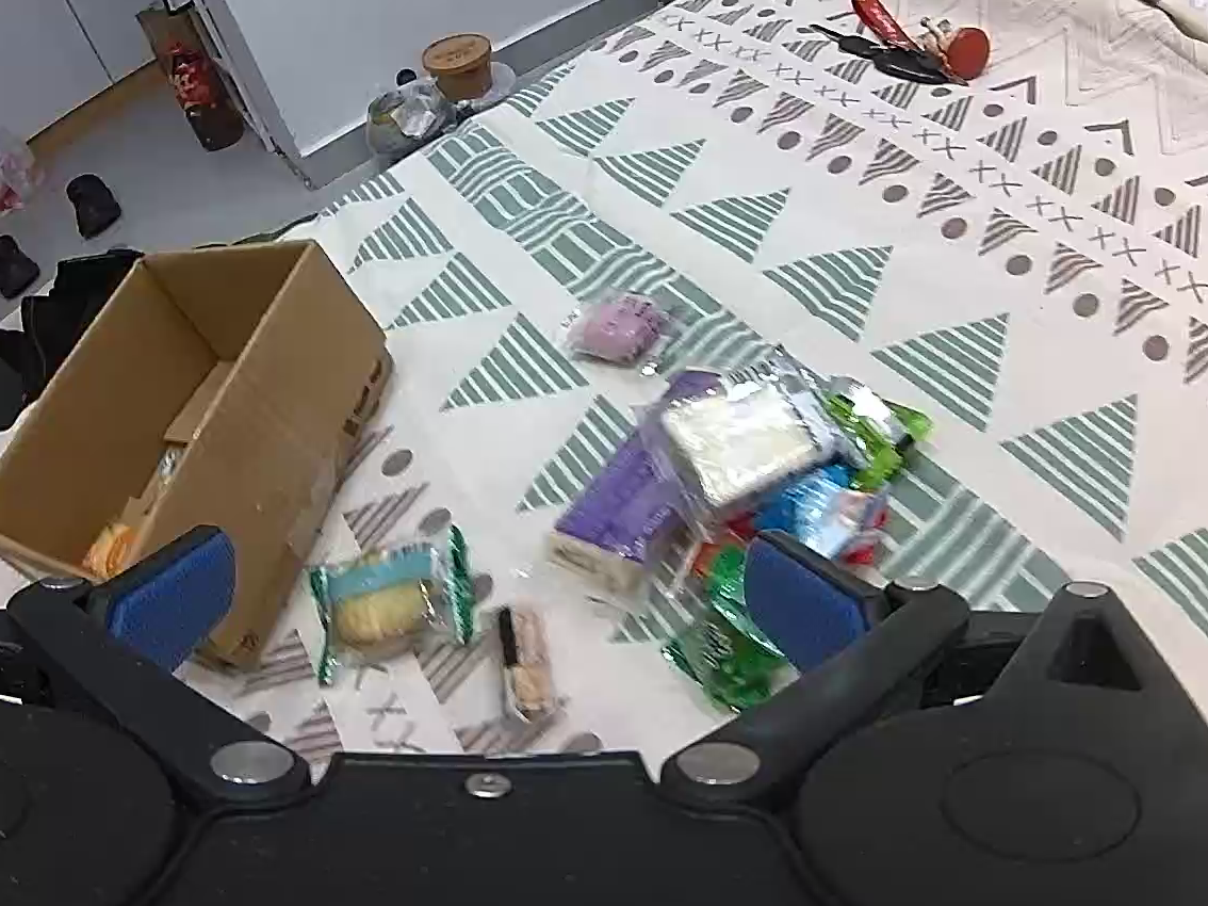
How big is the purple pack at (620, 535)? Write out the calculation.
Actual span ≈ 5.2 cm
Endpoints: (587, 575), (668, 479)
Apparent span = sqrt((668 - 587)^2 + (575 - 479)^2) = 126 px
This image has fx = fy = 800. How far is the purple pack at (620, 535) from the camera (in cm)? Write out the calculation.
Depth = focal length * actual span / apparent span = 800 * 5.2 / 126 = 33.0 cm
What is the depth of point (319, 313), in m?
0.40
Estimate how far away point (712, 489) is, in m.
0.30
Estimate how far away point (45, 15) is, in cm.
214.9
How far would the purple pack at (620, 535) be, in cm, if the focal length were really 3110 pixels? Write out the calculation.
Depth = focal length * actual span / apparent span = 3110 * 5.2 / 126 = 128.3 cm
